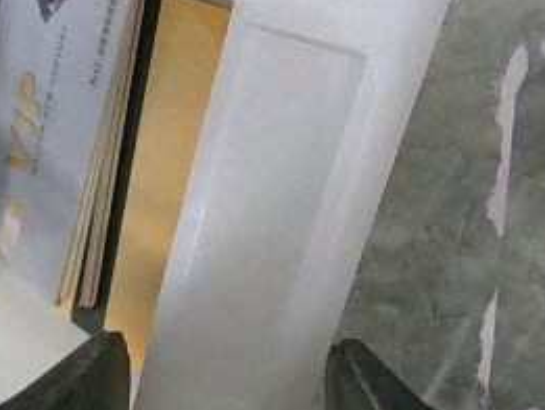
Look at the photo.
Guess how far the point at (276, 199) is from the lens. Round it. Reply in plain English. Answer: It's about 13 cm away.
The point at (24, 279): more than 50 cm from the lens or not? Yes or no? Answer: no
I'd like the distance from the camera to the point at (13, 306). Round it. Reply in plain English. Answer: 21 cm from the camera.
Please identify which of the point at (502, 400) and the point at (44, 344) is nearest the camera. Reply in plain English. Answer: Going with the point at (502, 400).
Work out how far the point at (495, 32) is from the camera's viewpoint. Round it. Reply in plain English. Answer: The depth is 14 cm.
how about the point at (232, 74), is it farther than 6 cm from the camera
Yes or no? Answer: yes
